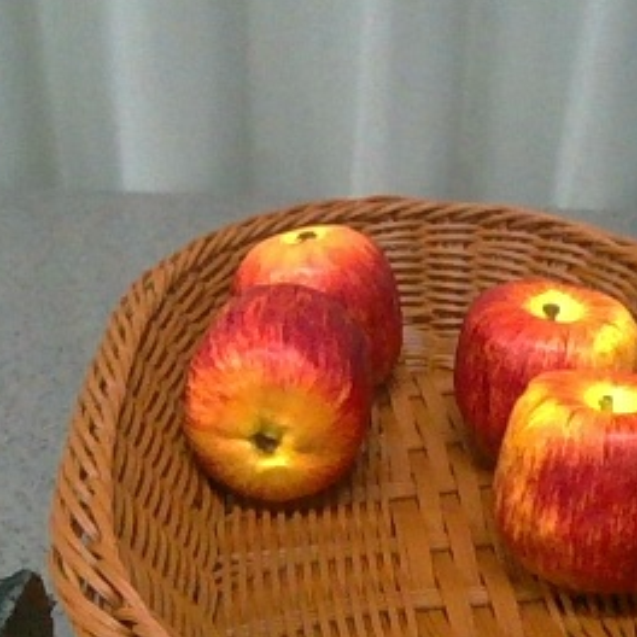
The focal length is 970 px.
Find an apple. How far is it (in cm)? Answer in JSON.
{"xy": [606, 464], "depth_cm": 27.1}
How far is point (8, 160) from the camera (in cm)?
68.5
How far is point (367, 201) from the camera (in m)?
0.46
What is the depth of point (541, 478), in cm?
28.0
